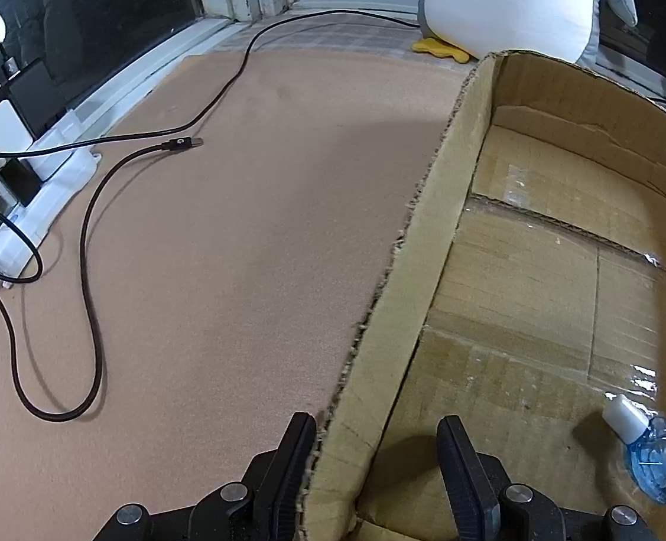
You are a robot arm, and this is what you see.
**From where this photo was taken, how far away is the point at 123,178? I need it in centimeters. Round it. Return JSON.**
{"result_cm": 24}

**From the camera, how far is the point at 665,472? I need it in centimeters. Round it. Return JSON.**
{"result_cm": 8}

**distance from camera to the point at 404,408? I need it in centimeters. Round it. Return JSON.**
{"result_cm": 13}

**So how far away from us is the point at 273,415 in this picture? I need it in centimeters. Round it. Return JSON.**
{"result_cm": 14}

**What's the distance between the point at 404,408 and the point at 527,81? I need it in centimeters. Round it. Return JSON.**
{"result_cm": 21}

